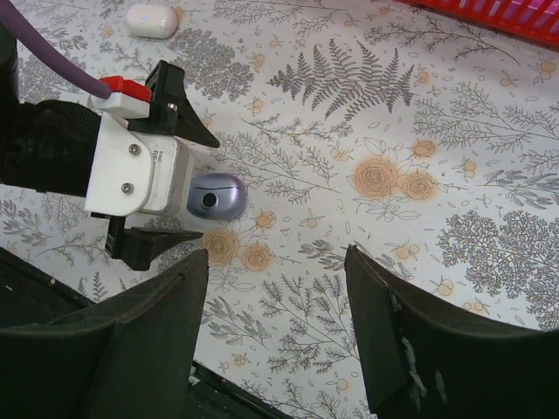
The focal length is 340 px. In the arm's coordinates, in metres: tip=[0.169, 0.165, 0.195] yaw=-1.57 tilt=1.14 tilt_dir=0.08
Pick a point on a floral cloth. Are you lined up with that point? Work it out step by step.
Floral cloth: pixel (389, 128)
Going straight down, the gripper lands at: (315, 283)
Gap right in the picture ≈ 0.080 m
Gap up in the picture ≈ 0.154 m
Picture right, in the arm's axes = (cos(yaw), sin(yaw)) = (cos(-1.57), sin(-1.57)) = (0.001, -1.000)
Picture up, in the arm's axes = (-sin(yaw), cos(yaw)) = (1.000, 0.001)
Move = gap right × picture right + gap up × picture up = 0.080 × (0.001, -1.000) + 0.154 × (1.000, 0.001) = (0.154, -0.080) m
New position = tip + move = (0.169, 0.165) + (0.154, -0.080) = (0.323, 0.085) m
Length of the move = √(0.154² + (-0.080)²) = 0.174 m
Lined up (within 0.02 m)? 0.174 ≥ 0.02, so no
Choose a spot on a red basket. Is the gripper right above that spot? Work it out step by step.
Red basket: pixel (533, 19)
Going straight down, the gripper lands at: (315, 283)
Gap right in the picture ≈ 0.213 m
Gap up in the picture ≈ 0.238 m
Picture right, in the arm's axes = (cos(yaw), sin(yaw)) = (cos(-1.57), sin(-1.57)) = (0.001, -1.000)
Picture up, in the arm's axes = (-sin(yaw), cos(yaw)) = (1.000, 0.001)
Move = gap right × picture right + gap up × picture up = 0.213 × (0.001, -1.000) + 0.238 × (1.000, 0.001) = (0.238, -0.213) m
New position = tip + move = (0.169, 0.165) + (0.238, -0.213) = (0.407, -0.048) m
Length of the move = √(0.238² + (-0.213)²) = 0.319 m
Lined up (within 0.02 m)? 0.319 ≥ 0.02, so no
